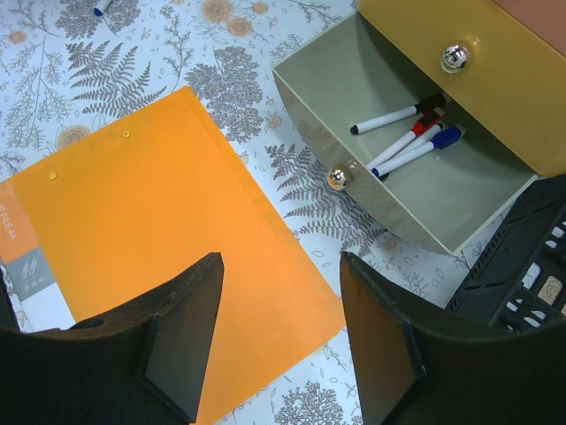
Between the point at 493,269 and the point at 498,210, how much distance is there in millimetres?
65

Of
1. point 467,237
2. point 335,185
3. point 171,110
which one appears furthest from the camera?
point 171,110

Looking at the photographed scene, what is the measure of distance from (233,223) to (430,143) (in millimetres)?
211

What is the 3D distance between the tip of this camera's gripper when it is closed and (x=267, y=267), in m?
0.20

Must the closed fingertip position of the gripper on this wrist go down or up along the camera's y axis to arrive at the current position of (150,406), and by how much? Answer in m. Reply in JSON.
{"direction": "down", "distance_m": 0.020}

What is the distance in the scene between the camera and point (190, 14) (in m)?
0.43

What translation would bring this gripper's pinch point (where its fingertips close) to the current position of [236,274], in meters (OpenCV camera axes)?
(-0.044, 0.037, 0.189)

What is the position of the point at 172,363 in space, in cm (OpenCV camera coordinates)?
(-2.7, 3.5, 8.3)

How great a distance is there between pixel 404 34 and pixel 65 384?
322 mm

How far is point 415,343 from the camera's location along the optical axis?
65mm

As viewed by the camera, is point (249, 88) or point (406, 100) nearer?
point (406, 100)

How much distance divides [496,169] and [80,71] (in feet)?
1.53

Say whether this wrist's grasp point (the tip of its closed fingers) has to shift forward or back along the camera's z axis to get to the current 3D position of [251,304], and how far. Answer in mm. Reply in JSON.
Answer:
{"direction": "forward", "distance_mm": 181}

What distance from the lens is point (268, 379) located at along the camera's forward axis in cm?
31.3

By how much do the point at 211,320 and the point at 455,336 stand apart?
87mm

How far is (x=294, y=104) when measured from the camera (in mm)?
304

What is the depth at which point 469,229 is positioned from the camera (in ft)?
0.86

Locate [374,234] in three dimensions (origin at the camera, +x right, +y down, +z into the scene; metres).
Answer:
(0.092, 0.018, 0.352)

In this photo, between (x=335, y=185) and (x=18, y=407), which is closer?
(x=18, y=407)

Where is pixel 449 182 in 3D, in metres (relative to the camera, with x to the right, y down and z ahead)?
(0.156, -0.031, 0.323)

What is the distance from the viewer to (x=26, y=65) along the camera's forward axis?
415mm

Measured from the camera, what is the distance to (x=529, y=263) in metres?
0.25

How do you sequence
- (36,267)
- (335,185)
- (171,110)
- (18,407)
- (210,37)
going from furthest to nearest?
(210,37)
(171,110)
(36,267)
(335,185)
(18,407)

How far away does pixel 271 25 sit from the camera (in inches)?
16.88

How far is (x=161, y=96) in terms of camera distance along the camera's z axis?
1.317 ft

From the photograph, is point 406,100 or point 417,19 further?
point 406,100

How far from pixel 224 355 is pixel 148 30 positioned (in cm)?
39.2
